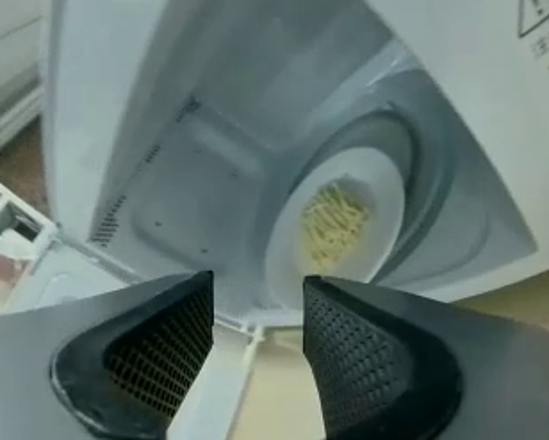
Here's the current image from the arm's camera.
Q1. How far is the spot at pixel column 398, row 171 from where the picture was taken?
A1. 19.3 cm

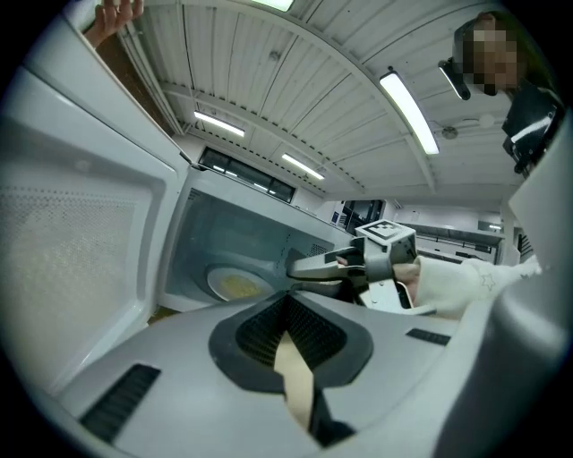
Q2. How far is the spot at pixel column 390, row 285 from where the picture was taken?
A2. 11.4 cm

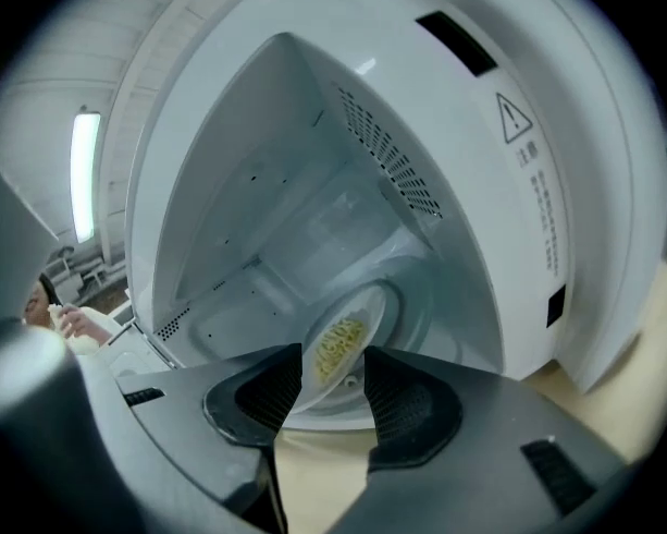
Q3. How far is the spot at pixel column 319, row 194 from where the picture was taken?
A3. 28.9 cm

